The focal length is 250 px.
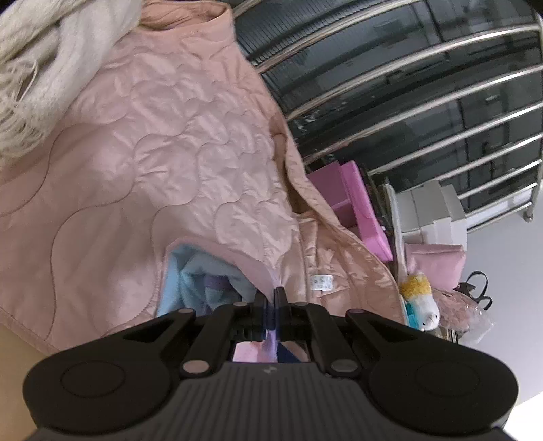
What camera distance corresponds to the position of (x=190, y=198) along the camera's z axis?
0.796ft

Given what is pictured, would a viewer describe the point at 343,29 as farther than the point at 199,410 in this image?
Yes

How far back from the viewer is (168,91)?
26.7cm

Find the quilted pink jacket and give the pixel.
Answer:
(163, 163)

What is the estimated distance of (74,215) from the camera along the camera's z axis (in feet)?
0.431

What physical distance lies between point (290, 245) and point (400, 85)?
521mm

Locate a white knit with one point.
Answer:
(37, 71)

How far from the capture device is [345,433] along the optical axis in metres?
0.036

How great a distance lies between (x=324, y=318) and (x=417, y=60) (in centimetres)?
57.9

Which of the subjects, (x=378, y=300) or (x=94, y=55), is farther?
(x=378, y=300)

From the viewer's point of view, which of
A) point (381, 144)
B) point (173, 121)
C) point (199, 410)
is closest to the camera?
point (199, 410)

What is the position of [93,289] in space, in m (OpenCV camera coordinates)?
(-0.110, 0.036, 0.128)

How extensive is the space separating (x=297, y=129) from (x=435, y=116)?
39.0 centimetres

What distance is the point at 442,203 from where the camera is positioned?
566 millimetres

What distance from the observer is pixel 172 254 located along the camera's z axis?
18.6 cm

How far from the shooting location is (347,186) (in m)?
0.570

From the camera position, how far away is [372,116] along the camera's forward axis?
55.1 cm

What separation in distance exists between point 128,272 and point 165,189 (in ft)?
0.291

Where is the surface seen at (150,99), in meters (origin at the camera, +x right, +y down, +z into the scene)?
(-0.133, -0.148, 0.235)
